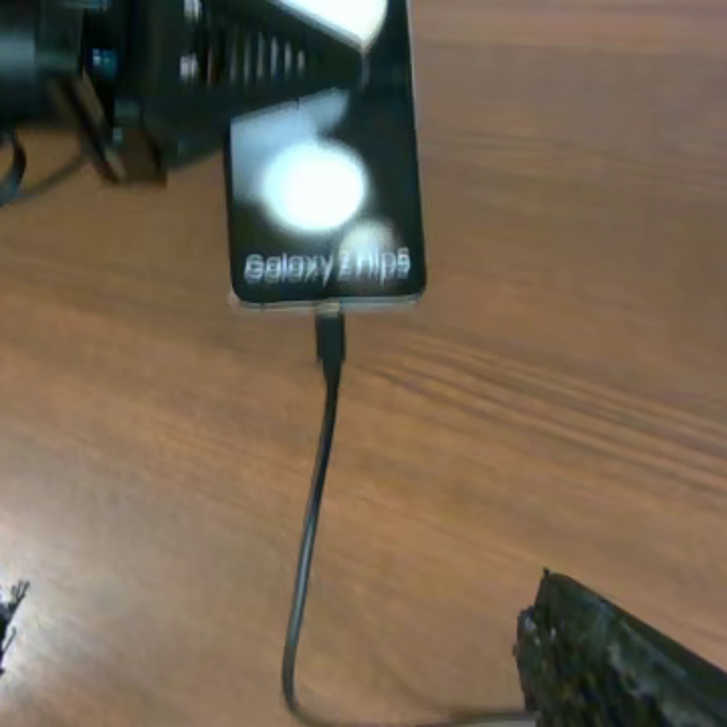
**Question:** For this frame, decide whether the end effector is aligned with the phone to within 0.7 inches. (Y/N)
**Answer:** N

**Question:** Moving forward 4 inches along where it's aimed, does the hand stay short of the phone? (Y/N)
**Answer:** Y

